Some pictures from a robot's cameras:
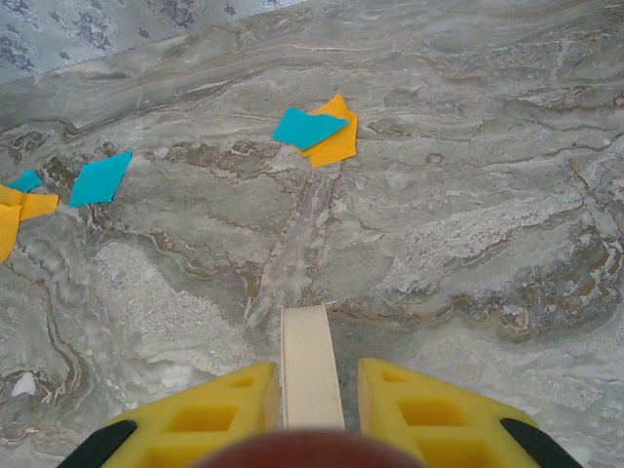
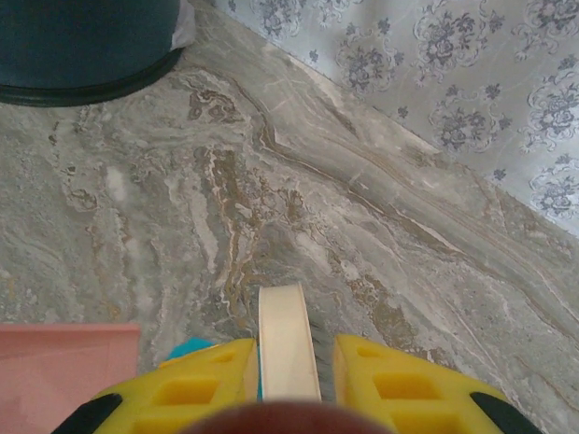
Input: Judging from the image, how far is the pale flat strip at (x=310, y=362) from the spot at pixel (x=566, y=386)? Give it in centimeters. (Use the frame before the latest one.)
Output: 16.5 centimeters
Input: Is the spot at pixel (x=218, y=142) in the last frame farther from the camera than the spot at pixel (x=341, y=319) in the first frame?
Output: yes
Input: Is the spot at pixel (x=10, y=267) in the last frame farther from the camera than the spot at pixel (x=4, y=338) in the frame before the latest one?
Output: no
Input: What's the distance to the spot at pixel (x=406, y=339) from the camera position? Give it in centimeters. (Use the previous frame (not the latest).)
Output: 25.1 centimeters
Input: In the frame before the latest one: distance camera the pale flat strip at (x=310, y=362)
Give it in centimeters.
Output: 15.5 centimeters
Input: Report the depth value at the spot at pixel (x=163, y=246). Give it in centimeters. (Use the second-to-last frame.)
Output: 33.3 centimeters
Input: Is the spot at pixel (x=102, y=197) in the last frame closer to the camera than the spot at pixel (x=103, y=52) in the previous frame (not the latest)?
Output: yes
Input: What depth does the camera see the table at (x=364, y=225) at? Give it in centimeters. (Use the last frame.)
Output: 30.6 centimeters
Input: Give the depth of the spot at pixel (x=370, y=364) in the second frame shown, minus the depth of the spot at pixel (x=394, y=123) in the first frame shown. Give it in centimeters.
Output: -26.2 centimeters
